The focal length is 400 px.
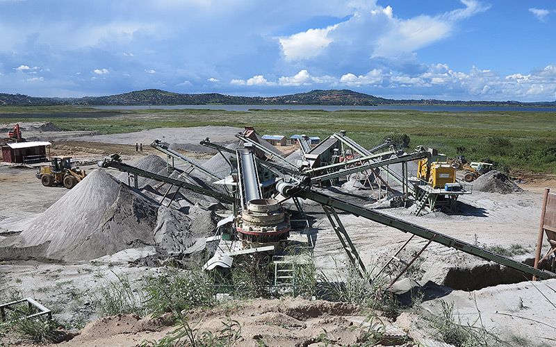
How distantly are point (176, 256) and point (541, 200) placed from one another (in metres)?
19.5

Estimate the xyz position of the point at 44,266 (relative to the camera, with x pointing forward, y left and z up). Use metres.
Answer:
(12.33, 7.27, -2.90)

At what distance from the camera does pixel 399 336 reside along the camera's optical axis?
19.7 ft

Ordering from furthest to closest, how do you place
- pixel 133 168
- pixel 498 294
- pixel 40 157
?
pixel 40 157 → pixel 133 168 → pixel 498 294

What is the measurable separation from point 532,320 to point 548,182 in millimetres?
24166

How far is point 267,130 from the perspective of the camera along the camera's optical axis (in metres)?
66.2

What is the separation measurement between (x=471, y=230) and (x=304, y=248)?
9.48 metres

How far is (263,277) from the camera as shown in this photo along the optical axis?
801 centimetres

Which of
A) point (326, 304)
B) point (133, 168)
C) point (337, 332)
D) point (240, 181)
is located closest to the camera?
point (337, 332)

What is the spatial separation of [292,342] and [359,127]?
231 feet

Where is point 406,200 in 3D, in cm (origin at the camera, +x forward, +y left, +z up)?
(2006, -652, -139)

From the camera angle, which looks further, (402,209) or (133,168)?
(402,209)

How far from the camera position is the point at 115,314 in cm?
722

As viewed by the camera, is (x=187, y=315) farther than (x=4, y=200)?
No

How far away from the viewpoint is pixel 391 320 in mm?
6934

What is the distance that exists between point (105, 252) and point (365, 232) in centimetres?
972

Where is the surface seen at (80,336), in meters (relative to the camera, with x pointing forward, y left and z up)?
(6.16, 3.07, -2.53)

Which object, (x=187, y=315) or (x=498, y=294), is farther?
(x=498, y=294)

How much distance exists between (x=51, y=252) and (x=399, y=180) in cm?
1612

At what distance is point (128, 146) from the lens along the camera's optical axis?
46.3m

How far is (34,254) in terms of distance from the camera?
13453mm

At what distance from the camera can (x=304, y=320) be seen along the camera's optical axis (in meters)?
6.50

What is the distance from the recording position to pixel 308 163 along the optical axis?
69.3 feet
